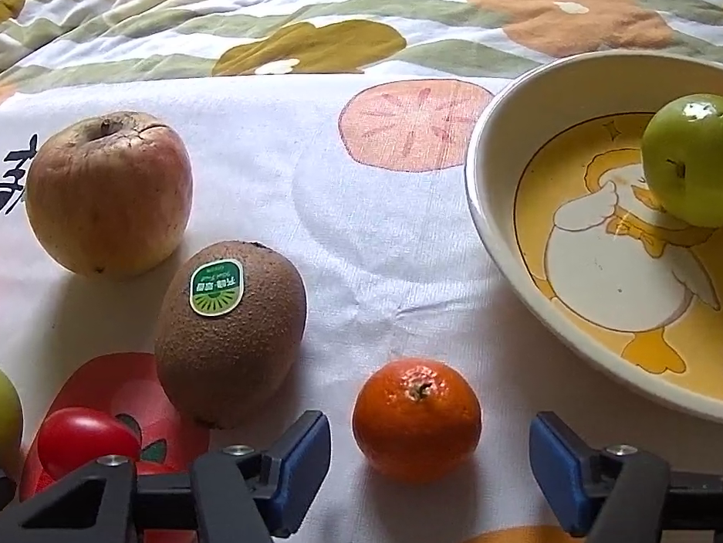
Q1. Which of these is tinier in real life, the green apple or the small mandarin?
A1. the small mandarin

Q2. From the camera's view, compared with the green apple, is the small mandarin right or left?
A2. left

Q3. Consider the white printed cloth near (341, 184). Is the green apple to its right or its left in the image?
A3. right

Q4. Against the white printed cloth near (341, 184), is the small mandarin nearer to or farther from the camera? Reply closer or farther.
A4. closer

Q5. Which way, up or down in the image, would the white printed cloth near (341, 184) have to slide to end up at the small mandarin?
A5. down

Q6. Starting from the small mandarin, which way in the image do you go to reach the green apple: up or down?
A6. up

